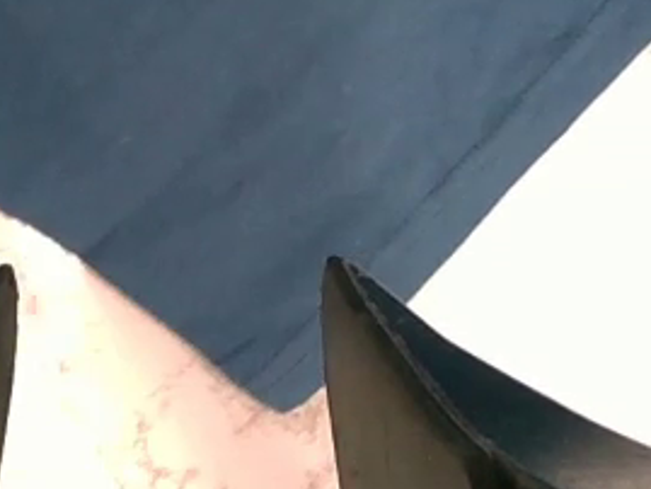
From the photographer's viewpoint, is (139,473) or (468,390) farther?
(139,473)

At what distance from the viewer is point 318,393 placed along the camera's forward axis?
278 millimetres

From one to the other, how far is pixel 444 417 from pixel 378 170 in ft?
0.529

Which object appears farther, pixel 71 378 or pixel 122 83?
pixel 71 378

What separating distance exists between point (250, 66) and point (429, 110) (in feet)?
0.161

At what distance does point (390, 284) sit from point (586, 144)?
6.6cm

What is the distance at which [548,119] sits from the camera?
257 millimetres

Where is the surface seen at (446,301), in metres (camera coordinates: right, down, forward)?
(0.033, 0.016, 0.277)

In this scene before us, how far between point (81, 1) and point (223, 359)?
0.338 ft

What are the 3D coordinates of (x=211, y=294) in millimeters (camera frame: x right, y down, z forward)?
(-30, 13, 249)

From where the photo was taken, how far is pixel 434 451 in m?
0.090

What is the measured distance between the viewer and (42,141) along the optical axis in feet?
0.712

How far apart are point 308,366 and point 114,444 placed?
0.058 meters

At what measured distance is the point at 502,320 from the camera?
0.939 ft

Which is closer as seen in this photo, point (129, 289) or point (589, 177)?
point (129, 289)

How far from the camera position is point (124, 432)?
262mm

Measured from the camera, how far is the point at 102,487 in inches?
10.52

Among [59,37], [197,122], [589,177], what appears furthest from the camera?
[589,177]

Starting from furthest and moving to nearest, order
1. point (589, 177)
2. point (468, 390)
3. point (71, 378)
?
point (589, 177) → point (71, 378) → point (468, 390)

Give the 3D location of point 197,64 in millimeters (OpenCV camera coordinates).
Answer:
(-31, -43, 222)

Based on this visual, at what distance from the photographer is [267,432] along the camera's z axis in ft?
0.908

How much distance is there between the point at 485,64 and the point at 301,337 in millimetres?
86

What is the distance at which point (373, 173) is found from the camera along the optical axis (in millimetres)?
249
